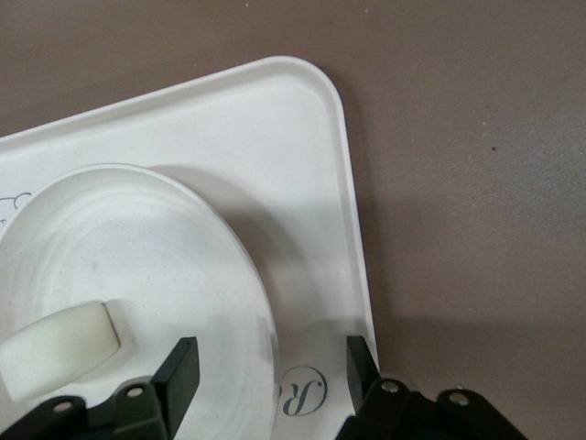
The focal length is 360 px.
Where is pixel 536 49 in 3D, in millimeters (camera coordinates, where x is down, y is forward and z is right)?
(-75, 152, 104)

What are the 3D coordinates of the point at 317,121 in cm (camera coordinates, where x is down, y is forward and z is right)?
(-5.0, 17.7, 1.1)

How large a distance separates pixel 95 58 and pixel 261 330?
197mm

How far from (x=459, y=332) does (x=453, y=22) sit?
14.3 centimetres

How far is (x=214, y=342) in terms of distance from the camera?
0.647ft

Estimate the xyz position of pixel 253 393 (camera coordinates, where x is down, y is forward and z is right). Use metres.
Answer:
(0.093, 0.191, -0.023)

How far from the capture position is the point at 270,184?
0.187 meters

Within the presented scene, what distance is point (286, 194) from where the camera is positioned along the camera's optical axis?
0.605ft

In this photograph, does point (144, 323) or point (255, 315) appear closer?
point (255, 315)

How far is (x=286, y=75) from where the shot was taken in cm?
17.9

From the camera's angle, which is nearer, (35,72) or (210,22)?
(210,22)

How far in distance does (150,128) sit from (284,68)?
3.49 inches

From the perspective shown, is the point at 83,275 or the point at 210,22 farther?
the point at 83,275

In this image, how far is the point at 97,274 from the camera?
218 mm

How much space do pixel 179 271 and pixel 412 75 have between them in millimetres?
160

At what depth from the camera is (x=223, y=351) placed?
196 mm

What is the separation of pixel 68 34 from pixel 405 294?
0.855ft

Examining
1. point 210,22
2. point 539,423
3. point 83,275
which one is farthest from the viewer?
point 83,275

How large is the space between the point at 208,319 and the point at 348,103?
13.8cm

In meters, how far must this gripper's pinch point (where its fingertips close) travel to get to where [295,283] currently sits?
0.036

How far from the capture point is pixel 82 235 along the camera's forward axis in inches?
8.41

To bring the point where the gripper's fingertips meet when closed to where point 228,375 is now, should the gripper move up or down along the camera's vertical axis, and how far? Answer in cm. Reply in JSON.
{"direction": "down", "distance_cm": 2.5}

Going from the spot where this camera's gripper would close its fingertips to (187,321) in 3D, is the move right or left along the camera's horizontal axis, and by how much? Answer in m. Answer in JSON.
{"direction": "left", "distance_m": 0.051}

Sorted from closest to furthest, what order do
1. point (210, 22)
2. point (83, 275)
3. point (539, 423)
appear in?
point (539, 423), point (210, 22), point (83, 275)

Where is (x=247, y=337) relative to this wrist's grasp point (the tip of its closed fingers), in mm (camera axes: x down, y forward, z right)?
(3, 27, -15)

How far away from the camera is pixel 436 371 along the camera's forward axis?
16.9 cm

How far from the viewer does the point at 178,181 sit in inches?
8.01
